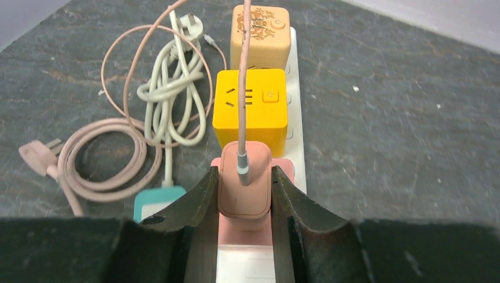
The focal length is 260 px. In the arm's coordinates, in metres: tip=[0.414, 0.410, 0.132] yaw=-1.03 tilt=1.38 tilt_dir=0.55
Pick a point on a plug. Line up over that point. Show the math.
Plug: at (39, 153)
Going straight down, the gripper lands at: (246, 170)
Error right in the picture ≈ -0.211 m
Error up in the picture ≈ 0.053 m
Picture right, in the arm's axes = (cos(yaw), sin(yaw)) = (cos(-1.03), sin(-1.03)) = (0.515, -0.857)
Picture up, in the arm's axes = (-sin(yaw), cos(yaw)) = (0.857, 0.515)
Move = error right × picture right + error up × picture up = -0.211 × (0.515, -0.857) + 0.053 × (0.857, 0.515) = (-0.063, 0.208) m
Target = tip + move = (0.414, 0.410) + (-0.063, 0.208) = (0.351, 0.618) m
Distance to move = √((-0.063)² + 0.208²) = 0.217 m
Lined up already (within 0.02 m)? 0.217 ≥ 0.02, so no
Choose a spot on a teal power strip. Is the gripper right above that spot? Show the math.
Teal power strip: at (153, 198)
Going straight down, the gripper lands at: (246, 170)
Error right in the picture ≈ -0.087 m
Error up in the picture ≈ 0.008 m, after correcting for the viewing angle (in raw pixels, the point is below the landing spot)
Picture right, in the arm's axes = (cos(yaw), sin(yaw)) = (cos(-1.03), sin(-1.03)) = (0.515, -0.857)
Picture up, in the arm's axes = (-sin(yaw), cos(yaw)) = (0.857, 0.515)
Move = error right × picture right + error up × picture up = -0.087 × (0.515, -0.857) + 0.008 × (0.857, 0.515) = (-0.038, 0.079) m
Target = tip + move = (0.414, 0.410) + (-0.038, 0.079) = (0.376, 0.489) m
Distance to move = √((-0.038)² + 0.079²) = 0.088 m
Lined up (within 0.02 m)? 0.088 ≥ 0.02, so no
